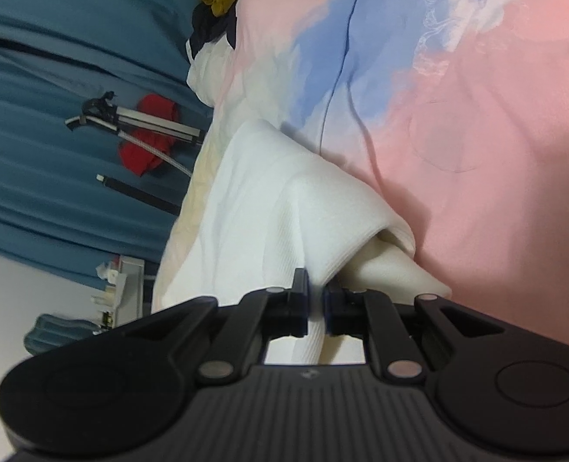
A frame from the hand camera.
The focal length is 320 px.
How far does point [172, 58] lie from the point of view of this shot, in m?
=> 1.331 m.
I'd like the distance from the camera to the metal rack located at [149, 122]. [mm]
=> 1285 mm.
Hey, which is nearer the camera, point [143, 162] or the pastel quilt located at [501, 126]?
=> The pastel quilt located at [501, 126].
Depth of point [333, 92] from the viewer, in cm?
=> 25.9 cm.
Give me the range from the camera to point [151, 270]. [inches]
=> 78.5 in.
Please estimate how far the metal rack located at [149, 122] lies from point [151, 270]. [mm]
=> 1056 mm.
